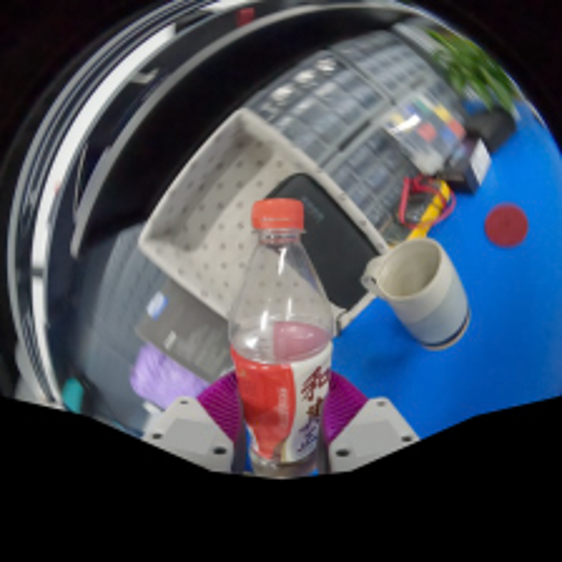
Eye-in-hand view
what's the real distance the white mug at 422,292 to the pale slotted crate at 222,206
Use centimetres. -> 30.7 cm.
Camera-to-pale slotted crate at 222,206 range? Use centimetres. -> 33.3 cm.
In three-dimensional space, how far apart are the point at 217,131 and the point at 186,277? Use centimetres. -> 20.8 cm.
